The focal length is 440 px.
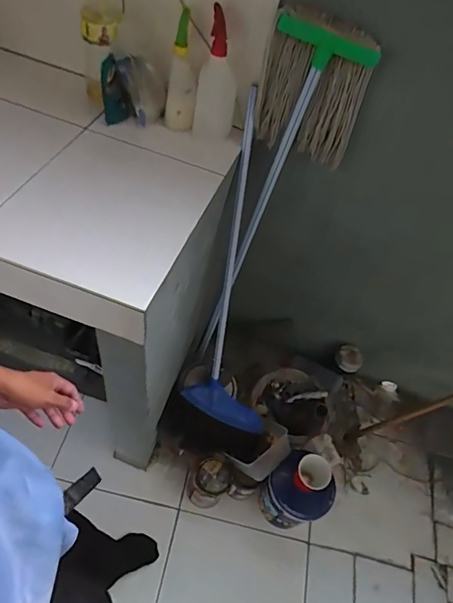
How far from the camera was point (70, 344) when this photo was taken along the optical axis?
4.435 ft

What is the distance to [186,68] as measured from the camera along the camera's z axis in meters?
0.895

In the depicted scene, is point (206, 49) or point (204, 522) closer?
point (206, 49)

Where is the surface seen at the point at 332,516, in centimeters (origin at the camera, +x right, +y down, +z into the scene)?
(32.6, 66.2, 134.6)

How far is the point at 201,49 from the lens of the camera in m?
0.946

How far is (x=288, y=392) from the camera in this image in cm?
144.5

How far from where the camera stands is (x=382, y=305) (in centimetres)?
155.2

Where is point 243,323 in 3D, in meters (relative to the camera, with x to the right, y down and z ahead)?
(0.064, 0.082, 1.647)

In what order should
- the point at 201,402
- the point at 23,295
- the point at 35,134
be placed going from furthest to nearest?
the point at 201,402, the point at 35,134, the point at 23,295

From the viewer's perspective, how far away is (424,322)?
60.36 inches

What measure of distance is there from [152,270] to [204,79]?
0.453 m

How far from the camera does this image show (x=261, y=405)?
4.545 feet

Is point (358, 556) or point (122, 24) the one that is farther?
point (358, 556)

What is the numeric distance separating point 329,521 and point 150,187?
3.642ft

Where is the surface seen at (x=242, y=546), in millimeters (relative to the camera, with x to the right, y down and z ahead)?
(48, 718, 1283)

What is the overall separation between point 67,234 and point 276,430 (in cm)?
77.5

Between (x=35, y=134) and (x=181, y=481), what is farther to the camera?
(x=181, y=481)

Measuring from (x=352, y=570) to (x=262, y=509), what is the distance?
307 millimetres

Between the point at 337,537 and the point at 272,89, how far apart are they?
1249 millimetres

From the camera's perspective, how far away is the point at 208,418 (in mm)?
1287

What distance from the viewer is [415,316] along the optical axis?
152.7 centimetres

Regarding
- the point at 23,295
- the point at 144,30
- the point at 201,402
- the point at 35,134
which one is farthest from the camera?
the point at 201,402

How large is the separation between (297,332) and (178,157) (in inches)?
34.24
